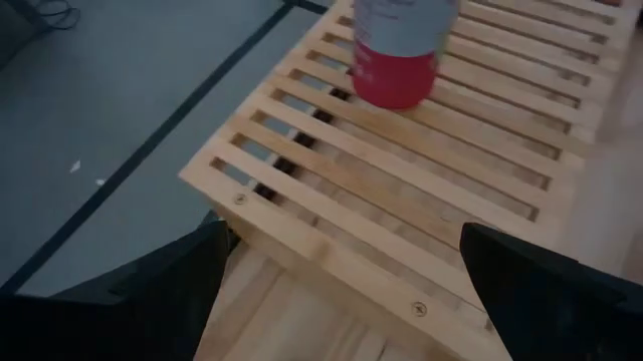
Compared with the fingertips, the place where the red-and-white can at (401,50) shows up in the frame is higher.
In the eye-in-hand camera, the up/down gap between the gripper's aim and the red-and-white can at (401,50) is 6.5 centimetres up.
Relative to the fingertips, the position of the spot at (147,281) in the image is lower.
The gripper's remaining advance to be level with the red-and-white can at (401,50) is 12.2 centimetres.
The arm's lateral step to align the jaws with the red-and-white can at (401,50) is 3.8 centimetres to the right.
